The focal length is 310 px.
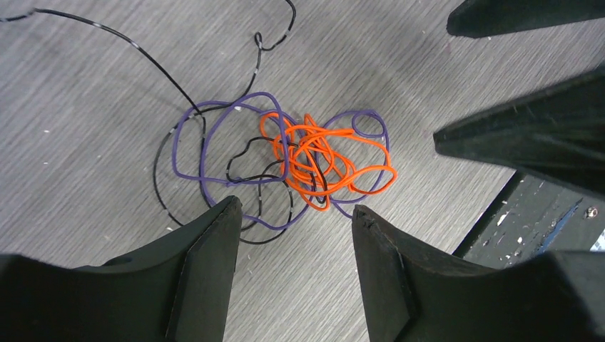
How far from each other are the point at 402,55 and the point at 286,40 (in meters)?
0.079

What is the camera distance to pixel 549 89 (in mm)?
91

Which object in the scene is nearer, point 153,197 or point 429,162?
point 153,197

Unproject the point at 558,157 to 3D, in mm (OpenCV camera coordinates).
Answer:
(89, -5, 106)

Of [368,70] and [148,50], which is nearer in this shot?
[148,50]

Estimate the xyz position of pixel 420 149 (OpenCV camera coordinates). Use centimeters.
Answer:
(8.3, -1.6, 21.7)

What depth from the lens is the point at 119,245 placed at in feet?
0.560

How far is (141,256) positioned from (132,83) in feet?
0.394

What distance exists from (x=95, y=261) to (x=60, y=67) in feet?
0.339

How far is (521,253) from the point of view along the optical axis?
0.836 feet

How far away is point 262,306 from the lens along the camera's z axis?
198 millimetres

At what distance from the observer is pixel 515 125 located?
0.099 metres

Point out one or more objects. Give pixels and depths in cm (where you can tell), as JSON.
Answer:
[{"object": "table", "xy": [85, 107], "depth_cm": 15.8}, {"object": "cables", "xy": [314, 152]}]

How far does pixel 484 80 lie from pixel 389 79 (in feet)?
0.259

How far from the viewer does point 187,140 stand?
174 millimetres

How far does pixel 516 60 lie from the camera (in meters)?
0.230

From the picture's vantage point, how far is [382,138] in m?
0.207

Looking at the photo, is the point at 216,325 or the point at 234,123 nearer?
the point at 216,325
